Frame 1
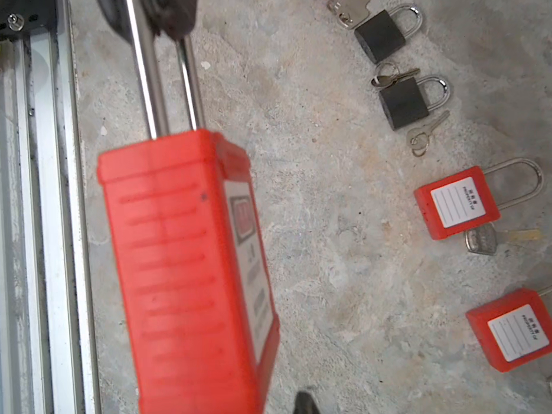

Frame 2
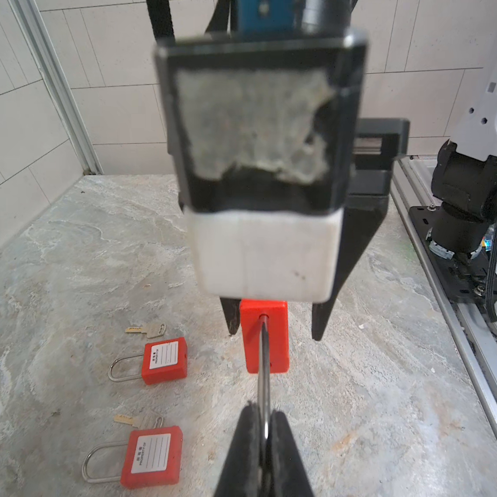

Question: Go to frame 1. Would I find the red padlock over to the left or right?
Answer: right

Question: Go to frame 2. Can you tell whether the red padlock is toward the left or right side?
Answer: left

